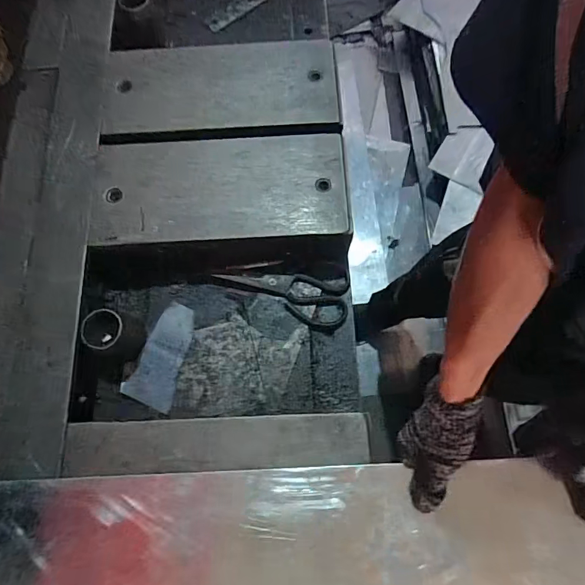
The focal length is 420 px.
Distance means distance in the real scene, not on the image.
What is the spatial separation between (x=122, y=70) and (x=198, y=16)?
236mm

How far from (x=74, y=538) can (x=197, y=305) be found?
322mm

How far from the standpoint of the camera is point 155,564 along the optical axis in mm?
452

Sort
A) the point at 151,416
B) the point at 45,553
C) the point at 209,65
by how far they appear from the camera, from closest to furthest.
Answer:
the point at 45,553, the point at 151,416, the point at 209,65

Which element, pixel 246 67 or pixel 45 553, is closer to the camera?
pixel 45 553

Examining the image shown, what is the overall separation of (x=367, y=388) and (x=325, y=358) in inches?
28.07

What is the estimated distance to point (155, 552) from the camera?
457mm

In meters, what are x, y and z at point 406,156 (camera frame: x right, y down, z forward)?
(0.414, -0.492, 1.502)

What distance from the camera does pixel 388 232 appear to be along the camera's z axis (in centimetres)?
143.6

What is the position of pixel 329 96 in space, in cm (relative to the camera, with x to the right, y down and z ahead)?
(5.6, -29.9, 63.6)

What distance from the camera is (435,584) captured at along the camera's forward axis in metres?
0.449

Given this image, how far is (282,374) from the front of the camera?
59.7 centimetres

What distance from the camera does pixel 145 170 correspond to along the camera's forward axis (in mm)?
612

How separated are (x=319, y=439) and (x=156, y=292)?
332 millimetres

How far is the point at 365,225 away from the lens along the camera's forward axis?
143.3cm

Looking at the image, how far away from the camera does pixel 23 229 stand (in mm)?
592

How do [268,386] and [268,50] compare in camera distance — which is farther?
[268,50]

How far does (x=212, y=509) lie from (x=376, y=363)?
90.6cm

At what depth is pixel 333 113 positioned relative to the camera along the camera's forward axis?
24.98 inches

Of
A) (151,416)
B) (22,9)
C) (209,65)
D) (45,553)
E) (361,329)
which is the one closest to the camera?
(45,553)

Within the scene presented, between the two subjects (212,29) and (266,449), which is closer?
(266,449)

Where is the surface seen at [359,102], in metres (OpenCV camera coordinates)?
(0.253, -0.721, 1.574)

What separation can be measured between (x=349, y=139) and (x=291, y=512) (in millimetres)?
1357
